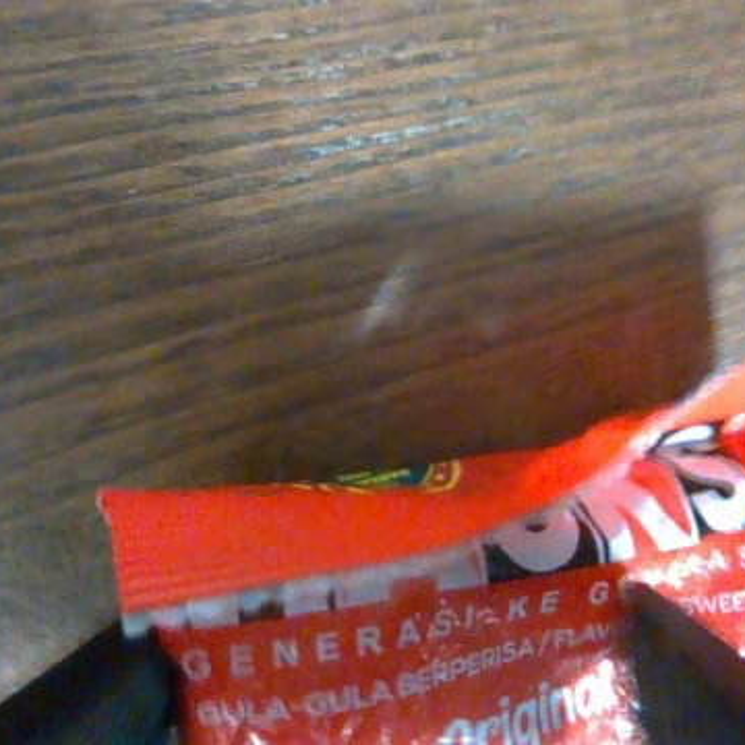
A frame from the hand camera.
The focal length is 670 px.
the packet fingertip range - 1.9cm
